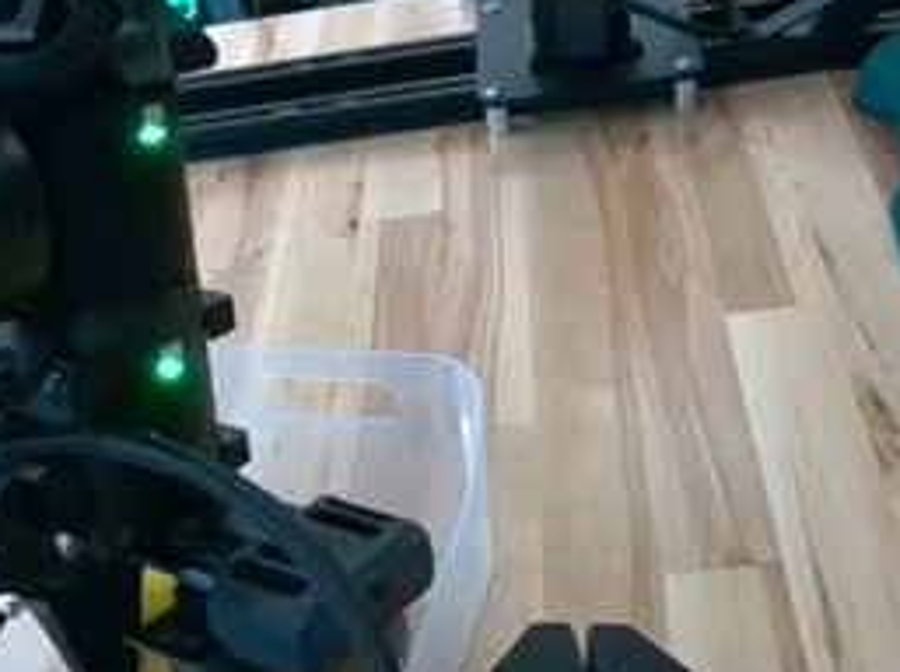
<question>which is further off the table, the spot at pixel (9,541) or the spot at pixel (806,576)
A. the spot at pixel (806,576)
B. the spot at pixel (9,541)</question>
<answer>B</answer>
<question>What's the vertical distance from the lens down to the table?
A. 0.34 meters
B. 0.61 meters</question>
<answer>A</answer>
